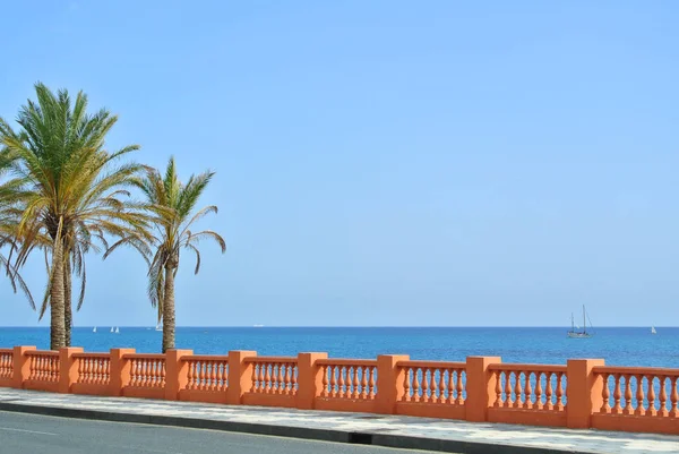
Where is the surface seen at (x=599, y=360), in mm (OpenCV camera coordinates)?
(4300, 2211, 17219)

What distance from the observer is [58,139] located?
103 ft

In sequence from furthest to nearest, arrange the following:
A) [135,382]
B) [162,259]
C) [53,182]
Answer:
[162,259] → [53,182] → [135,382]

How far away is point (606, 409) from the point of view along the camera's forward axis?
1722 cm

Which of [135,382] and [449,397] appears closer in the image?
[449,397]

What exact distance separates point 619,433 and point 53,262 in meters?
19.7

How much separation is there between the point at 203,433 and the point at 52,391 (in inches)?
419

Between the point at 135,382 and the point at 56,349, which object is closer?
the point at 135,382

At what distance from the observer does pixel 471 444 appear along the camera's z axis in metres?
15.5

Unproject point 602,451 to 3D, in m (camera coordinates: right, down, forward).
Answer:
(3.62, 3.09, 14.33)

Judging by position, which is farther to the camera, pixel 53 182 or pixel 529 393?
pixel 53 182

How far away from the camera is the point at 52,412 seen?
22500 mm

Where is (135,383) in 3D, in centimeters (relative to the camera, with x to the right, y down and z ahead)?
(-502, 384, 2558)

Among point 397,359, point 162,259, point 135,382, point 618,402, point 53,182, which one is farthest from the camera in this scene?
point 162,259

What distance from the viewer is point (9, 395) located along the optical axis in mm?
26109

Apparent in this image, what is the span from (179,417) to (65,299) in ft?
61.0

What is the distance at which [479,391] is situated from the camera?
61.0 ft

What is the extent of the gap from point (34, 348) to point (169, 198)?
37.9ft

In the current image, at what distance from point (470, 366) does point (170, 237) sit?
71.7 feet

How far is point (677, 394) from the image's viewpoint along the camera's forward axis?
1625cm

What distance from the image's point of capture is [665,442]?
15.4m

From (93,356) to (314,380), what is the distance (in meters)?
7.75

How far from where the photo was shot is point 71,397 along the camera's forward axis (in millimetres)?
25422
